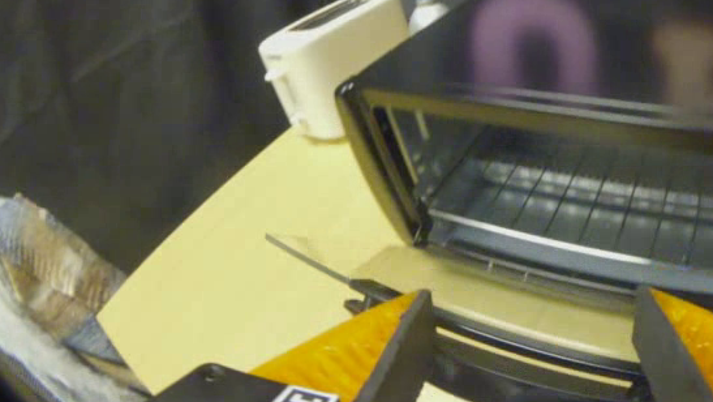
Q1. Find a toaster oven. Give the pixel, then the depth in millimetres. Don't guess: give "NOT_FOUND" if it isn't shown.
A1. 643,139, 144 mm

Q2. Find the table and give the pixel. Don't guess: give "NOT_FOUND" if it isn't shown.
A2. 224,296

Q3. Where in the image do you see a white pop-up toaster, and how far from the camera (in millimetres)? Don't guess: give "NOT_FOUND" if it isn't shown.
A3. 329,59, 505 mm

